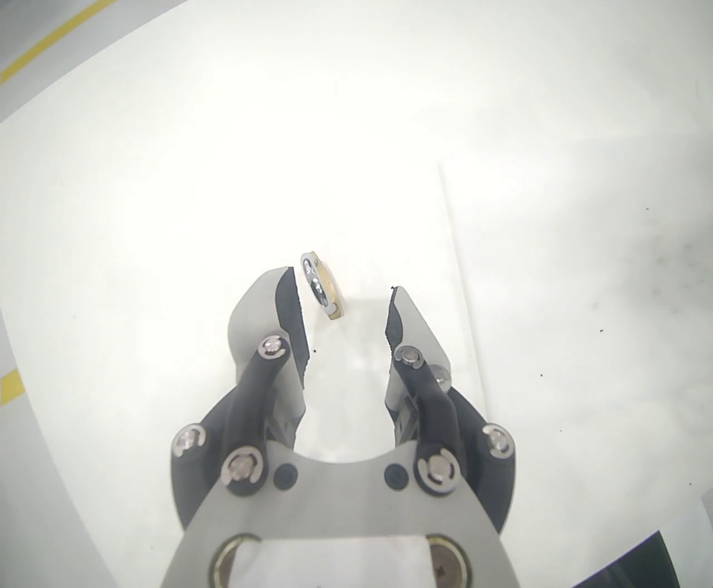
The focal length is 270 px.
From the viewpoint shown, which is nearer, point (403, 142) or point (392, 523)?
point (392, 523)

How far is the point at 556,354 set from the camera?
18.1 centimetres

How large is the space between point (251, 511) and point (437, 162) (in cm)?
22.3

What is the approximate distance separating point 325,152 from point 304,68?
7.8 cm

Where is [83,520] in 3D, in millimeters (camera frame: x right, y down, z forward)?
(-214, 185, 191)

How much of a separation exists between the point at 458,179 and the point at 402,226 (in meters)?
0.06

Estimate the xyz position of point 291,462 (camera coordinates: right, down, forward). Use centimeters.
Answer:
(-1.4, 4.4, 6.8)

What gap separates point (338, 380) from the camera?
7.43 inches

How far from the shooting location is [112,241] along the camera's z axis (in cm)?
20.6

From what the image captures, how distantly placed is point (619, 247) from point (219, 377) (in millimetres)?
311

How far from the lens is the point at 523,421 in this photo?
17.9 cm

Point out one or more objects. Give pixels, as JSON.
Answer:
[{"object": "brass padlock", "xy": [321, 285]}]

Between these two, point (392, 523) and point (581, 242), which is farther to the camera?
point (581, 242)

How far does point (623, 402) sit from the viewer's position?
176 millimetres

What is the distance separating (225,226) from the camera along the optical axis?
7.96 inches

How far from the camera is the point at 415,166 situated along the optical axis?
0.20m

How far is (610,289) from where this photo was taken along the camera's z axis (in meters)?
0.18
